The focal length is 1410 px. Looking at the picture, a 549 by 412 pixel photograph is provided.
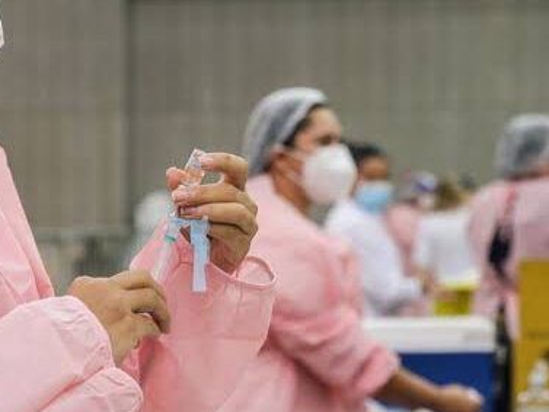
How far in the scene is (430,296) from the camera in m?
8.80

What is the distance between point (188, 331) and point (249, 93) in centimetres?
1250

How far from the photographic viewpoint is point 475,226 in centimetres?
651

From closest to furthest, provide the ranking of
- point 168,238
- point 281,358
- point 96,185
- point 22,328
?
1. point 22,328
2. point 168,238
3. point 281,358
4. point 96,185

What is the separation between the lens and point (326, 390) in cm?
322

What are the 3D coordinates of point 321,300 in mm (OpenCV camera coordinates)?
(103, 209, 3141)

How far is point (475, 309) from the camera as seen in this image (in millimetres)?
6238

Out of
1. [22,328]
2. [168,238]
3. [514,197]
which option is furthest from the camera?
[514,197]

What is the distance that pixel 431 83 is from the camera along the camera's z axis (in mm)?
13999

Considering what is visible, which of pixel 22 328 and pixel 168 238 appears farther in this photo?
pixel 168 238

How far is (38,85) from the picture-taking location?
45.0 feet

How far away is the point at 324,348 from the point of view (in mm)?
3109

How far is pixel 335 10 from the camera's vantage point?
45.8 feet

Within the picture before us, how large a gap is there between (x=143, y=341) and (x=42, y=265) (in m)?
0.15

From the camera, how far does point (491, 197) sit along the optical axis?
6.30 metres

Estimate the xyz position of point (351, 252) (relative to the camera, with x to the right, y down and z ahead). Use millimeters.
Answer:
(183, 111, 3389)

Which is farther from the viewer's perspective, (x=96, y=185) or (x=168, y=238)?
(x=96, y=185)

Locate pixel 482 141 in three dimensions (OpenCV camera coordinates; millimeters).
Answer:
(2039, -629, 14033)

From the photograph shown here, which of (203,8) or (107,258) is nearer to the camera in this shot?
(107,258)

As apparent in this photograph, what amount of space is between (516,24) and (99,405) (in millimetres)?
13039

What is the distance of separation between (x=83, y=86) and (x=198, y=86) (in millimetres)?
1140

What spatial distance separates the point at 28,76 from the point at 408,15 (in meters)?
3.76

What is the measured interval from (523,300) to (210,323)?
3820mm
